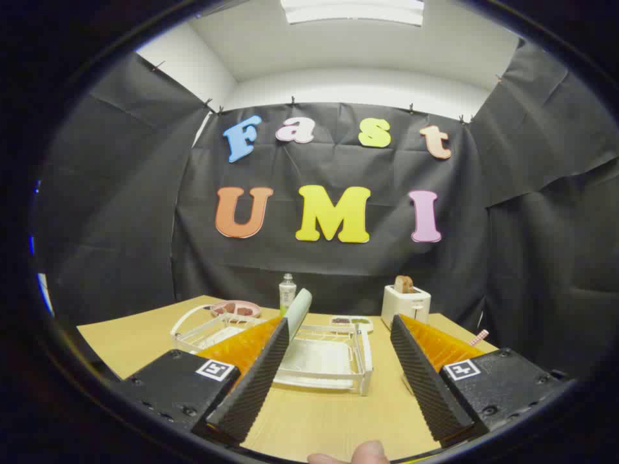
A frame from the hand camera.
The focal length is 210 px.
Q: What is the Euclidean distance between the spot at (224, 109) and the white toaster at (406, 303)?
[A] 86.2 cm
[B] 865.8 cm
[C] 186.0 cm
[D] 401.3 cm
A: C
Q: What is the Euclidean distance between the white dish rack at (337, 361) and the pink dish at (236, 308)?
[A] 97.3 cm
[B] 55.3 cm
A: B
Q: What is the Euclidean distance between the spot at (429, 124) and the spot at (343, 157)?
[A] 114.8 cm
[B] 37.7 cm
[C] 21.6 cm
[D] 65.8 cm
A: D
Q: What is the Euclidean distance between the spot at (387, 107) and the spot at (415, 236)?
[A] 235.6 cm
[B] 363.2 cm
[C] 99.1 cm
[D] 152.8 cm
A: C
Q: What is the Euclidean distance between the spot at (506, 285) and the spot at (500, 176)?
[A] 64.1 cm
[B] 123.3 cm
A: A
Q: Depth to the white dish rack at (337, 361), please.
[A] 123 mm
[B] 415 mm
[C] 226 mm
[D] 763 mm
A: B
